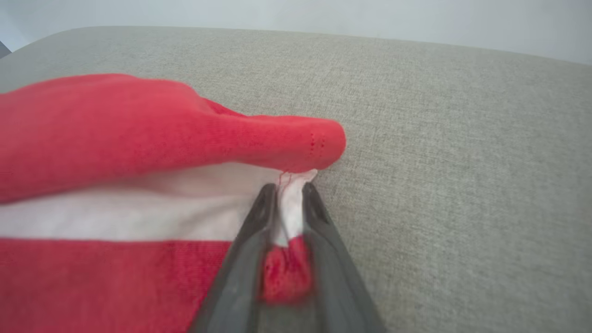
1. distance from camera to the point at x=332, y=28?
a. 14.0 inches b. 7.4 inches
a
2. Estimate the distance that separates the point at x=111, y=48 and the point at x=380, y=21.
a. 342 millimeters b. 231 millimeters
a
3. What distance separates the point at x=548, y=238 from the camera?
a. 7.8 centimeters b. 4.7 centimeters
a
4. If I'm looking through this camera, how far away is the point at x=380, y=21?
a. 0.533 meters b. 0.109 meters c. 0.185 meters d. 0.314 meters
d
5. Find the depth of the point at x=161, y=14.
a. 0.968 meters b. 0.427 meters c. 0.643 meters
b
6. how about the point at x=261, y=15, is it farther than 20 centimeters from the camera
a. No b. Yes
b
